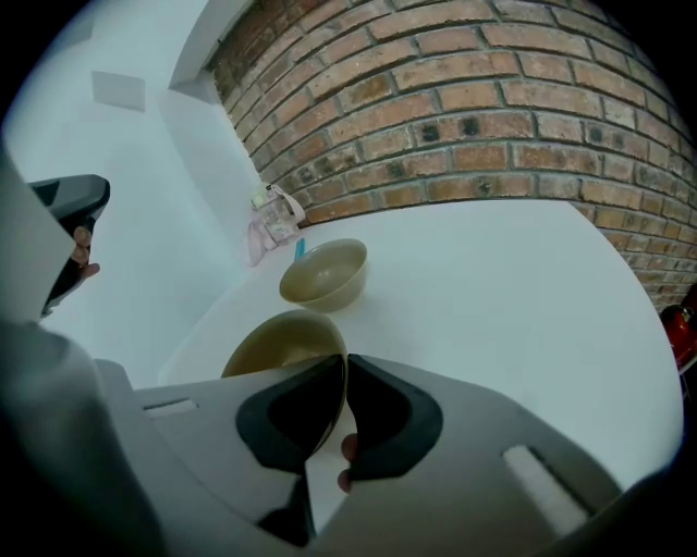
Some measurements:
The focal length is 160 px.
Q: How far into the scene is the spot at (472, 153), counting from the camera?
(A) 22.6 centimeters (B) 33.0 centimeters
A: A
Q: Determine whether the spot at (444, 289) is located at a distance greater than 10 centimeters from the camera.
(A) No (B) Yes
A: B
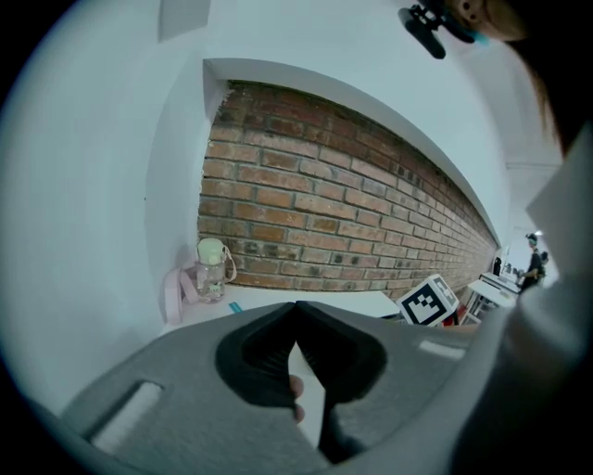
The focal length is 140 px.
Q: How far into the scene is the spot at (269, 230), counting from the camera?
(A) 70.5 centimeters (B) 45.0 centimeters (C) 110.3 centimeters (D) 172.5 centimeters
A: B
Q: Determine whether the spot at (191, 148) is located at a distance greater than 50 centimeters from the camera.
(A) Yes (B) No
A: B
